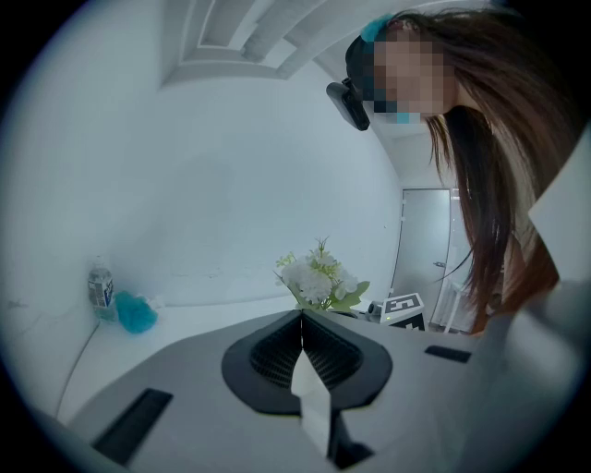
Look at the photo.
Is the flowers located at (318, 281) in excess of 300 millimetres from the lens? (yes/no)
no

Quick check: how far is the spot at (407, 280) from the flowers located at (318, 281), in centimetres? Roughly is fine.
approximately 278 centimetres

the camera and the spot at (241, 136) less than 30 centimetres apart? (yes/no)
no

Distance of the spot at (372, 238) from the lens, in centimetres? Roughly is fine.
approximately 133 centimetres

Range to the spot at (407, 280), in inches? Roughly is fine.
approximately 79 inches

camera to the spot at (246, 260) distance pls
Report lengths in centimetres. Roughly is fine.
approximately 56 centimetres

